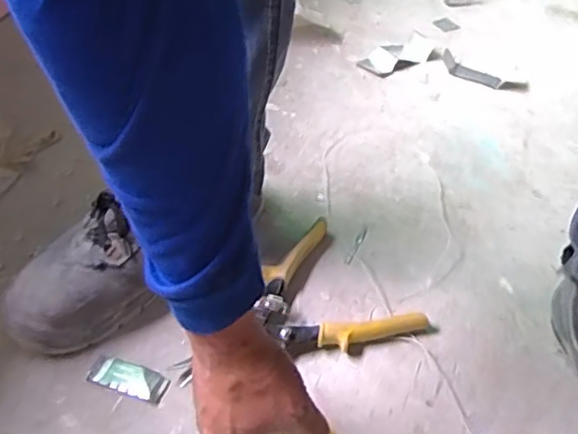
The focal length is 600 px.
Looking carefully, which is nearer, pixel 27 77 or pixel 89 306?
pixel 89 306

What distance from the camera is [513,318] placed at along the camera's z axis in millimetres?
587

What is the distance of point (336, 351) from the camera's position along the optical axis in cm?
55.1

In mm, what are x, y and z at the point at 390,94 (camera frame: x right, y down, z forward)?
(143, -173, 850)

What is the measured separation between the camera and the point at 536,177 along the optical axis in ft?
2.34

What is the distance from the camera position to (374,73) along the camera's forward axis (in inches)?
34.59

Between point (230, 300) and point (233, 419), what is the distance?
8.8 centimetres

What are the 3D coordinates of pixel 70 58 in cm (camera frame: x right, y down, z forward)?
(-8.9, -6.5, 24.4)

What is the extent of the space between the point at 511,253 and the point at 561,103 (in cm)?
31.1

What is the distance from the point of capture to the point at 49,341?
0.52 m

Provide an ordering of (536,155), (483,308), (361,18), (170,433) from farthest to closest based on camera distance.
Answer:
(361,18) → (536,155) → (483,308) → (170,433)

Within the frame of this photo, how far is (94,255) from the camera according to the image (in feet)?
1.77

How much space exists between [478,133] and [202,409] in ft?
1.80

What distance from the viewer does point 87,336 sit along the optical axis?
0.54m

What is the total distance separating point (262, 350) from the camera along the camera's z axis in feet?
1.24

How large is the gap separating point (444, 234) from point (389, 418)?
0.23m

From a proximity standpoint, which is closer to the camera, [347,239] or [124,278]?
[124,278]

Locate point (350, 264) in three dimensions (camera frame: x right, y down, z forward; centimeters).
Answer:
(6.4, 5.0, 62.8)

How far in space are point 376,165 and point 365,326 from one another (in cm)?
24.9

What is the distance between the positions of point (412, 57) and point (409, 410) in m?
0.57

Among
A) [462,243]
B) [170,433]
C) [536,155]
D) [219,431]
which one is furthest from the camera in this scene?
[536,155]

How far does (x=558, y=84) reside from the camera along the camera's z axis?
34.52 inches

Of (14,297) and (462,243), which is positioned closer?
(14,297)
